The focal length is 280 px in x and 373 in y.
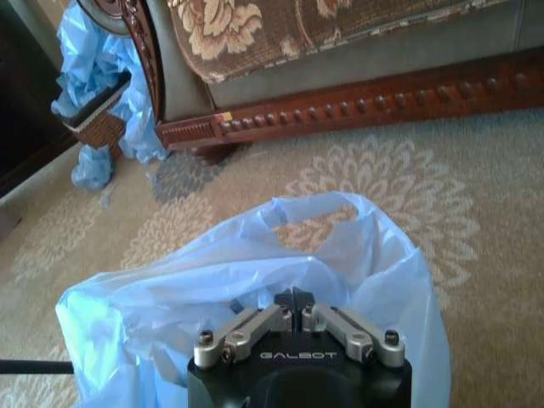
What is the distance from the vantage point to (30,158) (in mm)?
1647

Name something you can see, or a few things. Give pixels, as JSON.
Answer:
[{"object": "bag", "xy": [256, 280]}]

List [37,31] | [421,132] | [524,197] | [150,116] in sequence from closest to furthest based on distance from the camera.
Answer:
[524,197] < [421,132] < [150,116] < [37,31]

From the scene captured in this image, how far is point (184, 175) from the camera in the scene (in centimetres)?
100.6

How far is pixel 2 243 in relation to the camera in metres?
1.24

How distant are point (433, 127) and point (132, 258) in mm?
885

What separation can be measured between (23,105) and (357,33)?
198.8cm

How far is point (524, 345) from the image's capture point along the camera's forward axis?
39.6 cm

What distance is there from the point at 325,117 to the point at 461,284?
0.39 metres

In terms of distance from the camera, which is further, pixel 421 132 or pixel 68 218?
pixel 68 218

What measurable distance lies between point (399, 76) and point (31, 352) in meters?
1.08

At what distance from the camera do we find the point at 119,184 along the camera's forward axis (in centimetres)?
115.2

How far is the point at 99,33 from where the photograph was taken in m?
1.17

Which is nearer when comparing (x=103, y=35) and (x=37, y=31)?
(x=103, y=35)

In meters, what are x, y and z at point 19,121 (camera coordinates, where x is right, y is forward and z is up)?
(-1.489, 1.604, 0.379)

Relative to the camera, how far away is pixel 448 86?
1.768 feet

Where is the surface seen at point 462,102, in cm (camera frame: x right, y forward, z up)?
(37.1, 54.3, 15.6)

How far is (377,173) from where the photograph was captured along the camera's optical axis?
2.209 ft
